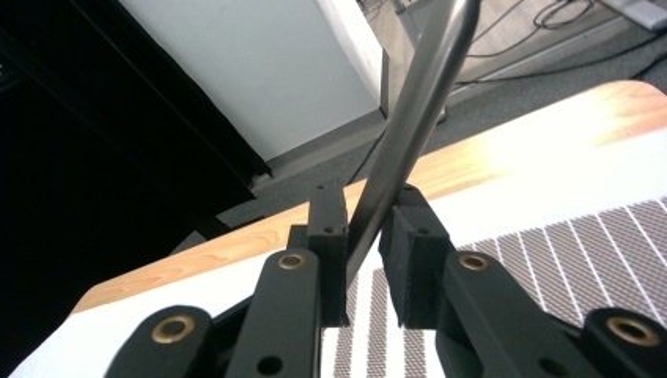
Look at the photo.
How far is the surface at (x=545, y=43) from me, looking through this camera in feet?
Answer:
The range from the camera to the surface at (x=545, y=43) is 5 feet.
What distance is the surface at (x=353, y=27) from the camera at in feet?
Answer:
The surface at (x=353, y=27) lies at roughly 6 feet from the camera.
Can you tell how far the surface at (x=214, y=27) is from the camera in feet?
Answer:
The range from the camera to the surface at (x=214, y=27) is 5 feet.
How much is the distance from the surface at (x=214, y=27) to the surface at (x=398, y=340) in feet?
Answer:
The surface at (x=398, y=340) lies at a distance from the surface at (x=214, y=27) of about 6 feet.
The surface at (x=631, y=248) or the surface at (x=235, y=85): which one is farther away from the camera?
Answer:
When the surface at (x=631, y=248) and the surface at (x=235, y=85) are compared by camera distance, the farther is the surface at (x=235, y=85).
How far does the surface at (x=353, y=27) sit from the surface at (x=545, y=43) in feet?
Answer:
distance from the surface at (x=545, y=43) to the surface at (x=353, y=27) is roughly 3 feet
